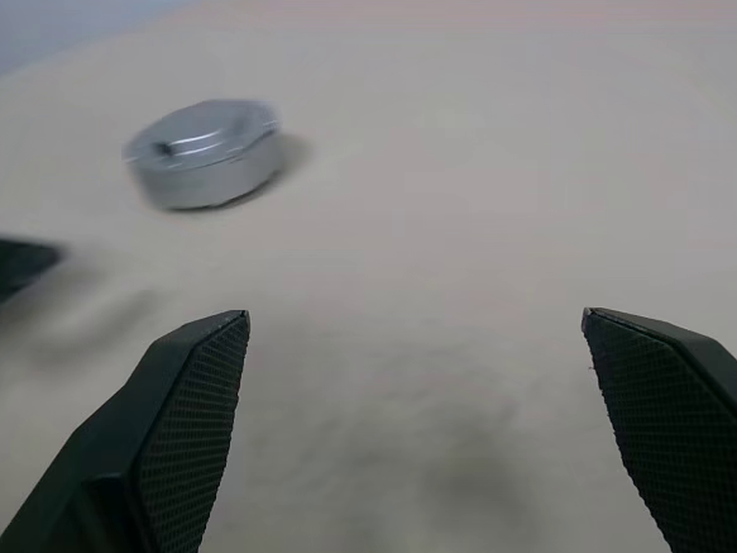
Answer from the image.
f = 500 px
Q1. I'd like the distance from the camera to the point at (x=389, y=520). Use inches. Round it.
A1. about 6 inches

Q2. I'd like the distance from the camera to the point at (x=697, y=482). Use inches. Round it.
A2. about 3 inches

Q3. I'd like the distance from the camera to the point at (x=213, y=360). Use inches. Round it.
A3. about 3 inches

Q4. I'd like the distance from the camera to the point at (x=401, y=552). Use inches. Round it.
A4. about 5 inches

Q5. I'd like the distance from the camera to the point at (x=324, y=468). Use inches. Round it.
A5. about 6 inches

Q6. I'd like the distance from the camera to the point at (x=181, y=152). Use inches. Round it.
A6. about 11 inches

